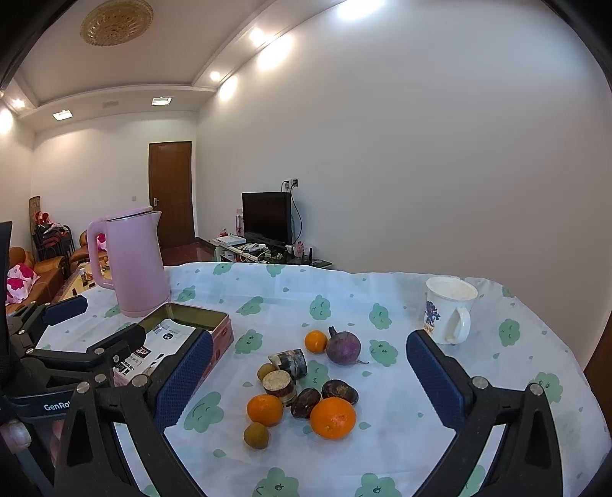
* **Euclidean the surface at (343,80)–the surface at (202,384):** 188.5 cm
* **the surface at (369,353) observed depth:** 34.0 cm
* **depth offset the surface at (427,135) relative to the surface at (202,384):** 79.4 cm
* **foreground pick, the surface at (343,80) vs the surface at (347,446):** the surface at (347,446)
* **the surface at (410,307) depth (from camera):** 44.4 cm
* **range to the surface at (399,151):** 121.6 cm
